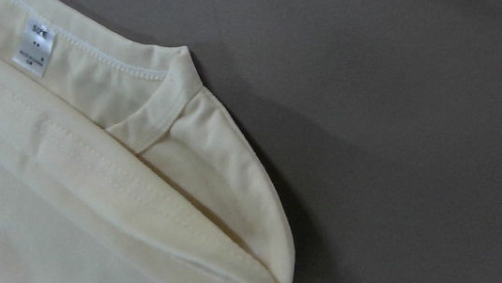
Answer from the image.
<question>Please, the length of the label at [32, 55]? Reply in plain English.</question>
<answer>Around 2.9 centimeters long.</answer>
